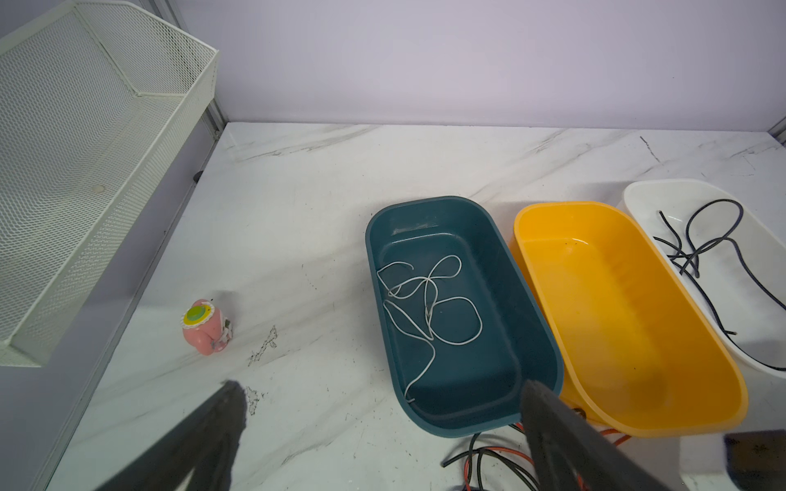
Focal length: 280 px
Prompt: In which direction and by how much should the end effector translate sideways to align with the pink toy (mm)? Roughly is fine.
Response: left by 186 mm

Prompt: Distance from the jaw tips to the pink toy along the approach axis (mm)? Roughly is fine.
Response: roughly 160 mm

